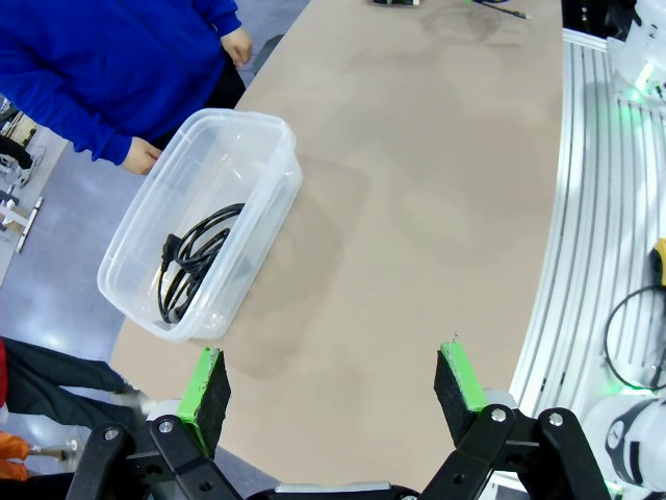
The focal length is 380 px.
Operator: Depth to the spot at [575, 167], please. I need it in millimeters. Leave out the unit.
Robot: 612
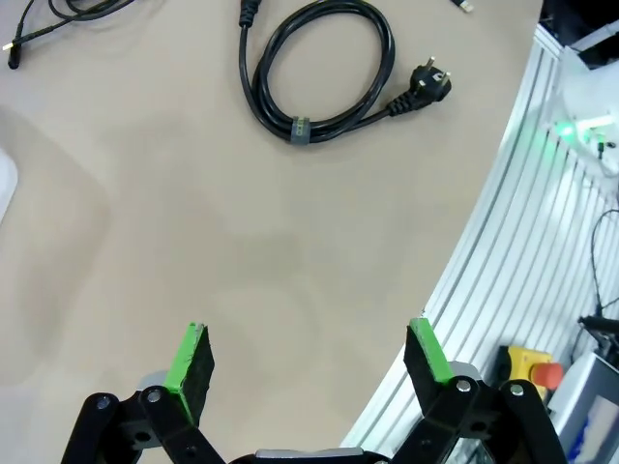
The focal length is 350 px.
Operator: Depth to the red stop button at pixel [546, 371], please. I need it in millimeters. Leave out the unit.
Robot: 375
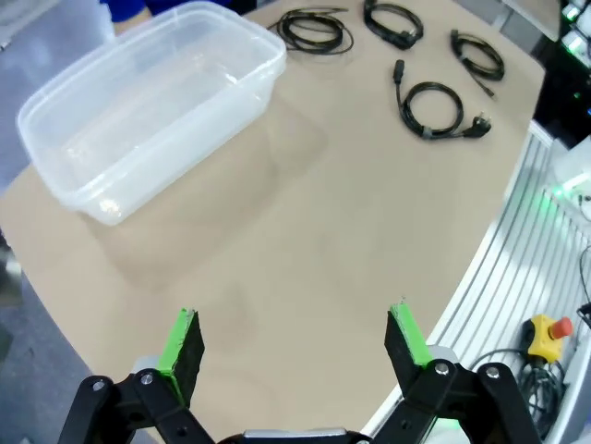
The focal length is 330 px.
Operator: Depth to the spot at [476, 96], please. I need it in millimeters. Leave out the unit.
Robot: 575
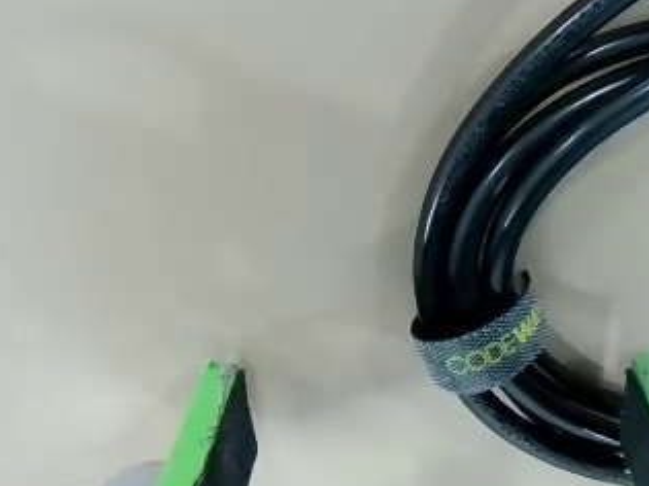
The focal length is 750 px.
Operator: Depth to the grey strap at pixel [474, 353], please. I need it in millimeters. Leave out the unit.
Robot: 131
